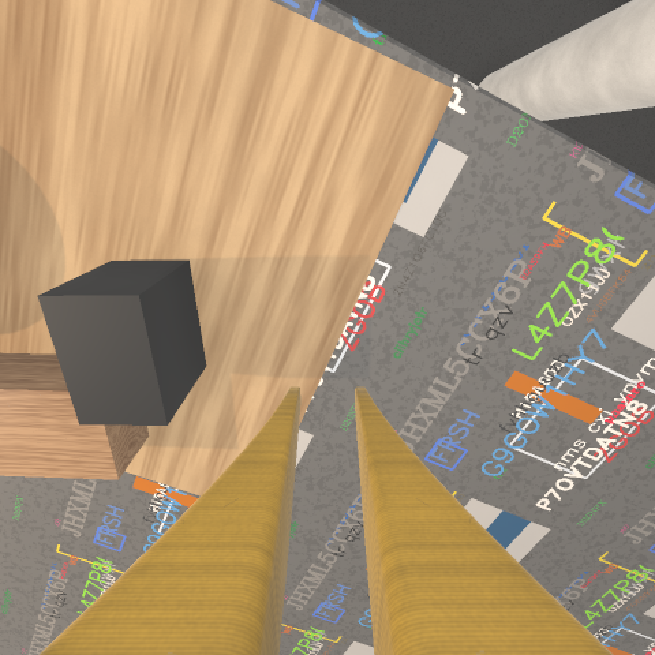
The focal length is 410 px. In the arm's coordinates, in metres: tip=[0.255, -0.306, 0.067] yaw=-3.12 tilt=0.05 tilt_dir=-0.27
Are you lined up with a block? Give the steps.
Block: at (127, 340)
Going straight down, the gripper lands at: (336, 300)
Error right in the image ≈ -0.085 m
Error up in the image ≈ 0.001 m
Image right, in the arm's axes = (cos(yaw), sin(yaw)) = (cos(-3.12), sin(-3.12)) = (-1.000, -0.022)
Image up, in the arm's axes = (-sin(yaw), cos(yaw)) = (0.022, -1.000)
Move = error right × image right + error up × image up = -0.085 × (-1.000, -0.022) + 0.001 × (0.022, -1.000) = (0.085, 0.001) m
Goal = tip + move = (0.255, -0.306) + (0.085, 0.001) = (0.340, -0.305) m
Distance to move = √(0.085² + 0.001²) = 0.085 m
Lined up (within 0.02 m)? 0.085 ≥ 0.02, so no
